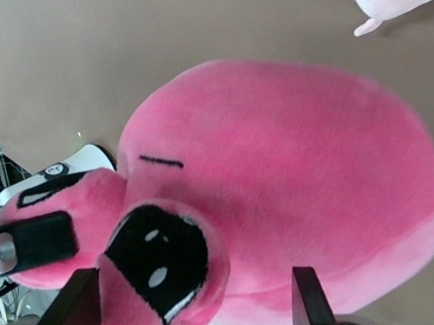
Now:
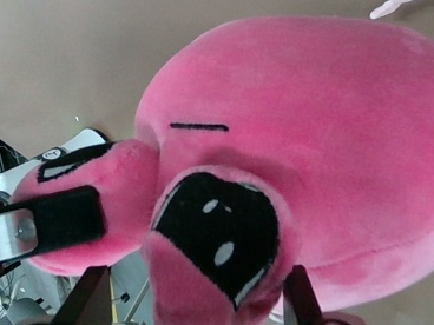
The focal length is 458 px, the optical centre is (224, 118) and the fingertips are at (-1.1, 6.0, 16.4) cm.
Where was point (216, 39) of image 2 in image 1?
[188, 81]
